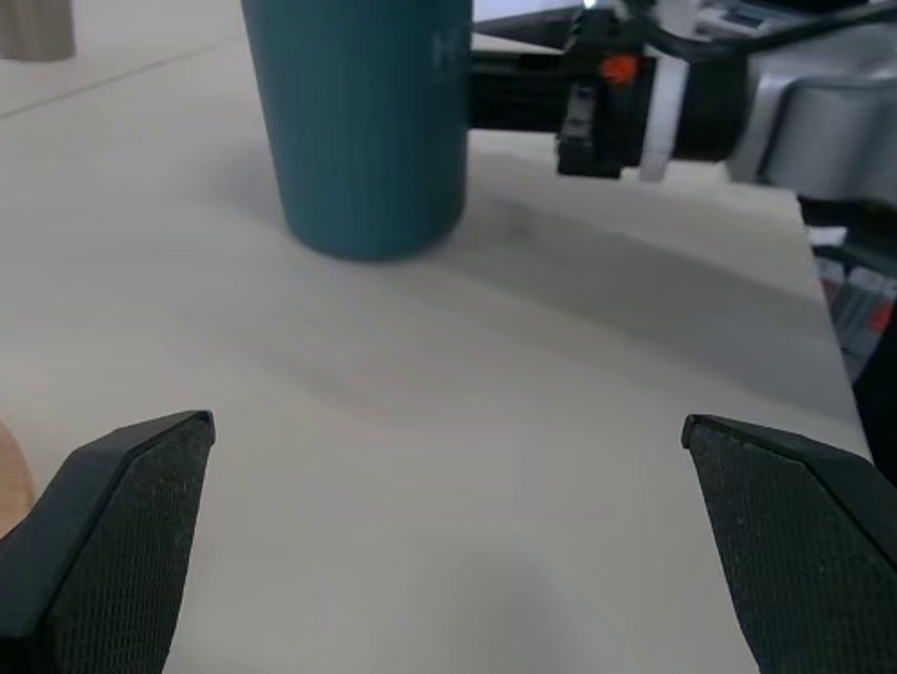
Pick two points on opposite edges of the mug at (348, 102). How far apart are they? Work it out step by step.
Physical size ≈ 7.5 cm
Opposite edges: (262, 102), (467, 102)
Apparent size = 467 - 262 = 205 px
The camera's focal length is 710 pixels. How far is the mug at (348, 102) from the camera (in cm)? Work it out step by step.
Depth = focal length * physical size / apparent size = 710 * 7.5 / 205 = 26.0 cm
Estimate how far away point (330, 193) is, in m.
0.263
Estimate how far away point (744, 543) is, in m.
0.086
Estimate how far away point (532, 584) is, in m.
0.164
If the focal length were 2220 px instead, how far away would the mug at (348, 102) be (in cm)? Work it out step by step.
Depth = focal length * physical size / apparent size = 2220 * 7.5 / 205 = 81.2 cm
